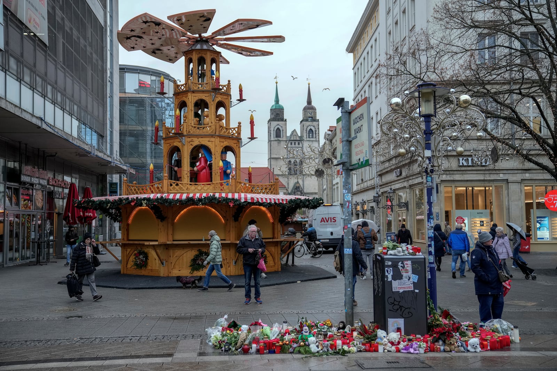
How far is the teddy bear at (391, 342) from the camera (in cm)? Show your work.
Endpoints: (392, 332), (392, 351)
Real size: about 28.2 cm
Size in pixels = 351 - 332 = 19 px
Focal length: about 520 px
Depth = focal length * real size / size in pixels = 520 * 28.2 / 19 = 771.8 cm
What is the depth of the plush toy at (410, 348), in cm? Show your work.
Endpoints: (400, 351), (419, 352)
Real size: about 27.1 cm
Size in pixels = sqrt((419 - 400)^2 + (352 - 351)^2) = 19 px
Depth = focal length * real size / size in pixels = 520 * 27.1 / 19 = 741.7 cm
